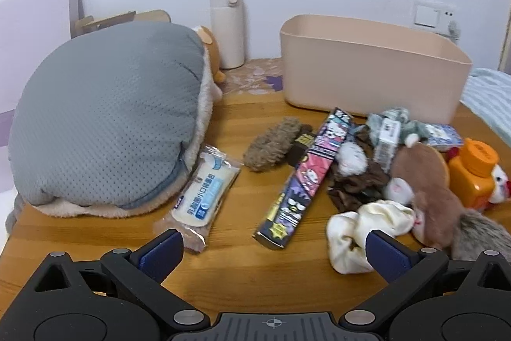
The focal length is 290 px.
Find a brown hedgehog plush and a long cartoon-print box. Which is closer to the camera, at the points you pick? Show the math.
Brown hedgehog plush: pixel (442, 204), depth: about 22.2 cm
Long cartoon-print box: pixel (307, 176), depth: about 25.8 cm
Depths: 22.2 < 25.8
Answer: brown hedgehog plush
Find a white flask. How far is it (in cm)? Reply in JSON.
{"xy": [226, 25], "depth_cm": 52.6}
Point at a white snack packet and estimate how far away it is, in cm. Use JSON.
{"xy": [203, 190], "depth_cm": 27.4}
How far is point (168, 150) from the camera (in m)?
0.262
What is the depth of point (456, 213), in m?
0.213
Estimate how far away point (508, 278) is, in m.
0.065
